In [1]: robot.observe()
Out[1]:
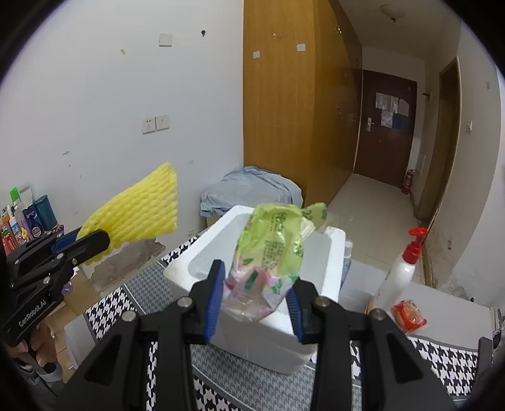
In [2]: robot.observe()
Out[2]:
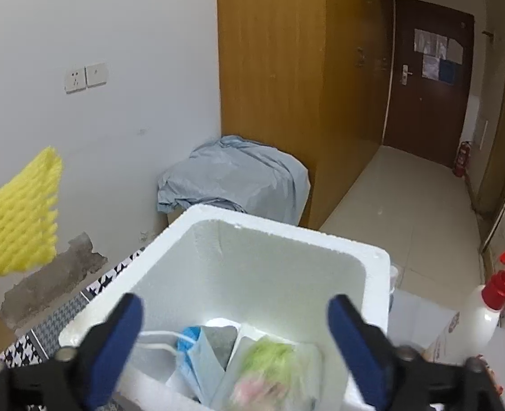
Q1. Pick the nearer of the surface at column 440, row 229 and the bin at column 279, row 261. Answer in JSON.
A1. {"result": "bin at column 279, row 261"}

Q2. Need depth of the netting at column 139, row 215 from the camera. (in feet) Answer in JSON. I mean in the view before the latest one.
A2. {"result_ft": 0.4}

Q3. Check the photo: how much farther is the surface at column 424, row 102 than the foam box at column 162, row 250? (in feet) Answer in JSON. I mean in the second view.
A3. {"result_ft": 8.5}

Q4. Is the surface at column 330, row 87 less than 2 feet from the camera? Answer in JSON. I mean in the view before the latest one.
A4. {"result": false}

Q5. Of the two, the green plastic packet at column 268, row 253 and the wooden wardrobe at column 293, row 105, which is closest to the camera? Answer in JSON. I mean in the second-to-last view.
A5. {"result": "green plastic packet"}

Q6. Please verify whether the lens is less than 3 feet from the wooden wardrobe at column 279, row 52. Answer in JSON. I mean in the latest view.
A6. {"result": false}

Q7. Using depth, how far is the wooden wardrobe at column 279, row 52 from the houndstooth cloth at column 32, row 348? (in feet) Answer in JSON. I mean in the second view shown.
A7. {"result_ft": 4.4}

